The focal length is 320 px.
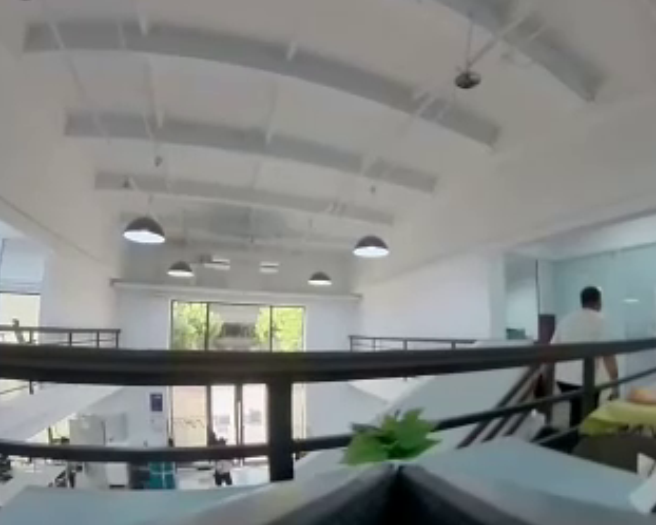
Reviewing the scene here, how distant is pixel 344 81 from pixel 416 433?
372.1 centimetres

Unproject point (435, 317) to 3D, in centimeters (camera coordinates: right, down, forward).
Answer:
(182.7, 92.3, 516.8)

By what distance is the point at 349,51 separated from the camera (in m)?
3.089

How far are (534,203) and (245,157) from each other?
4200 mm

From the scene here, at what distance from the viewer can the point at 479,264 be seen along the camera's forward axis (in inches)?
175.58

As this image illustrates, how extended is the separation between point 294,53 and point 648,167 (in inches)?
152.73

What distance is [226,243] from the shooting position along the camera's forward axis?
6.477 m

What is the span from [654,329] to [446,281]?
131.13 inches

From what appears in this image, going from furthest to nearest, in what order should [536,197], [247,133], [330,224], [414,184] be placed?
[330,224] → [414,184] → [247,133] → [536,197]

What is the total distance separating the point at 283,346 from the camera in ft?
19.708

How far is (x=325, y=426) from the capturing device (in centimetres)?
695.9

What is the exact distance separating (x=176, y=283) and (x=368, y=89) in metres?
5.083

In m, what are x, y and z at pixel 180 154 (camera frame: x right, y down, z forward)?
(-2.288, -1.674, 4.840)

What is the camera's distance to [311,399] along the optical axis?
23.611ft

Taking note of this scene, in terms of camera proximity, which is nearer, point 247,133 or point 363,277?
point 247,133

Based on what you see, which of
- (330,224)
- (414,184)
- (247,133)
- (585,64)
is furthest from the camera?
(330,224)

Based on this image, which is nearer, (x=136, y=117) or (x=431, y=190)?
(x=136, y=117)

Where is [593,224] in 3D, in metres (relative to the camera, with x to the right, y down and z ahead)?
(2.956, -0.537, 2.871)

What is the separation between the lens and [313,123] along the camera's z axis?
428.8 centimetres

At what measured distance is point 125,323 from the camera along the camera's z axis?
19.465 feet

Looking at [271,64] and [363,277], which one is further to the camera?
[363,277]

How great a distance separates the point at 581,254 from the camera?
422.4cm

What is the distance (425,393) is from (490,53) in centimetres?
330.9
